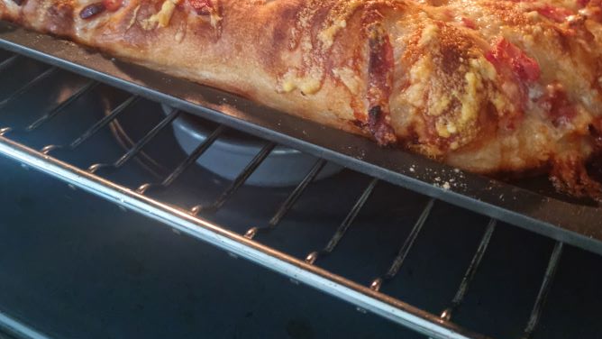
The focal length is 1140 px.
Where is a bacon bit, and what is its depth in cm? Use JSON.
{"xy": [379, 85], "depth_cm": 42.9}
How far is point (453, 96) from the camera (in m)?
0.417
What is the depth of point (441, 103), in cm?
41.8
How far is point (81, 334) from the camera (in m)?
0.429
